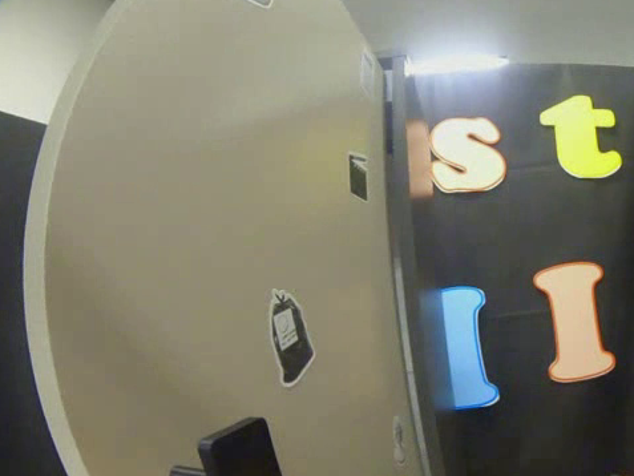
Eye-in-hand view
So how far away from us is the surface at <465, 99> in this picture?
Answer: It's about 104.8 centimetres away.
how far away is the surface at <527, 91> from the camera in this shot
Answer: Looks like 103.1 centimetres.
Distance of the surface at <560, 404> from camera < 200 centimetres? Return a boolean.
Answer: true
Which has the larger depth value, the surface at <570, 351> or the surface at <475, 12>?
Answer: Looks like the surface at <475, 12>.
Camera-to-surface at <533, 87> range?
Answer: 103.1 centimetres from the camera.
